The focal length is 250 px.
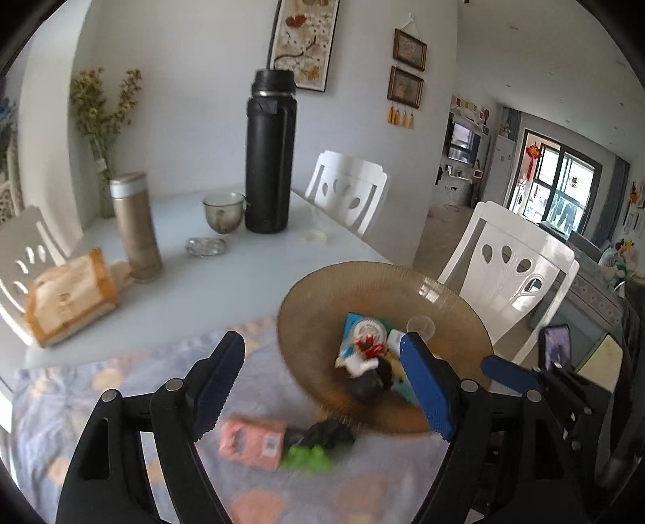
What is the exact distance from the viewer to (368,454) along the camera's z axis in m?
0.200

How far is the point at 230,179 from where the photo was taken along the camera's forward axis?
885 millimetres

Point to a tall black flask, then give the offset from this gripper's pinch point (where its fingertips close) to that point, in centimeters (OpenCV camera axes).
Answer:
(268,161), offset (-10.7, -26.1, 35.0)

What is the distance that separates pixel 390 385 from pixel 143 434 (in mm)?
290

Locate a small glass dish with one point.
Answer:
(206,247)

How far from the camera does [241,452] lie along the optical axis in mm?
173

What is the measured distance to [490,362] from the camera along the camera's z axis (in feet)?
0.494

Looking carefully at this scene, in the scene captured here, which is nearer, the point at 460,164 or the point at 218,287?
the point at 218,287

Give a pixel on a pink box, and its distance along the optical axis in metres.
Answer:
(252, 441), 0.177 metres

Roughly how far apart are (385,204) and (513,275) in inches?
38.32

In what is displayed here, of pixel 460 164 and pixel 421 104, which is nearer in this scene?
pixel 421 104

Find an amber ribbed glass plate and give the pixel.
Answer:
[323, 310]

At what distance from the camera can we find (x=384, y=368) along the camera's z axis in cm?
26.3

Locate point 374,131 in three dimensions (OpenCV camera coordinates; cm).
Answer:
(27.3, -68.8, 108.3)

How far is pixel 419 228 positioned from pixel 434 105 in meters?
0.899

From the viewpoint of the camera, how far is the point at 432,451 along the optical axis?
19.8cm

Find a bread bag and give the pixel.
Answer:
(69, 296)

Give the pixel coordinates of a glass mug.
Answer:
[224, 212]

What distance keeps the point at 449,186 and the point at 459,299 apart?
415.2 cm

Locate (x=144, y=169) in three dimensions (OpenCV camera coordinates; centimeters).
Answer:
(-62.4, -35.4, 66.7)

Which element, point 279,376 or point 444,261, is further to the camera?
point 444,261

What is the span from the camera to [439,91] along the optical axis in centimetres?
109.8

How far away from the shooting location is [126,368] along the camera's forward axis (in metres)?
0.230
